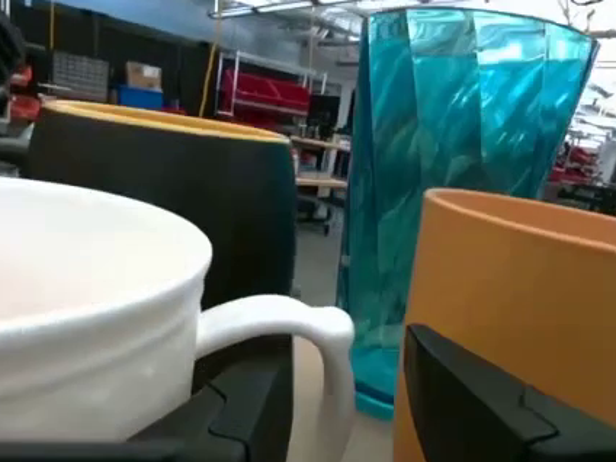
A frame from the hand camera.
Looking from the gripper camera, is the teal tumbler at 472,73 or the cup at 25,329 the one farther from the fingertips?
A. the teal tumbler
B. the cup
A
Which way must the cup at 25,329 move to reach the handle at 263,314, left or right?
A. right
B. left
A
In camera depth, does carrying the cup at 25,329 to the handle at 263,314 take it farther from the lens or closer to the lens?
A. closer
B. farther
B
Ignoring horizontal offset, is the handle at 263,314 down or up from the teal tumbler at 472,73 in the frame?
A. up
B. down
B
